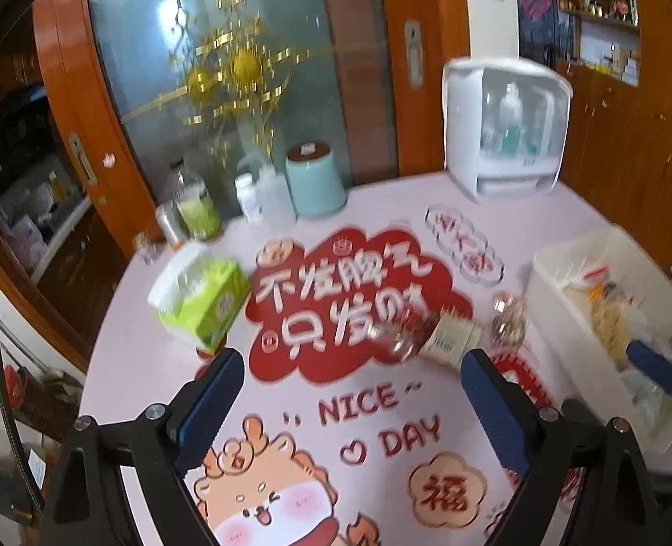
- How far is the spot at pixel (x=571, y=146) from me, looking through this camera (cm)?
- 143.6 centimeters from the camera.
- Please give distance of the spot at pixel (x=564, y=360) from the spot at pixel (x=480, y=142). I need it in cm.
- About 40.0 centimeters.
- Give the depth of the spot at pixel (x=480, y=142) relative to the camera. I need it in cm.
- 45.7 centimeters from the camera.
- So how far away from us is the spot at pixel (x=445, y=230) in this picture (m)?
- That's 0.514 meters.
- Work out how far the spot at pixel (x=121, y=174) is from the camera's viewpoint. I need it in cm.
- Around 51.9 centimeters.
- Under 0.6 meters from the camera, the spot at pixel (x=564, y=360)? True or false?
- True
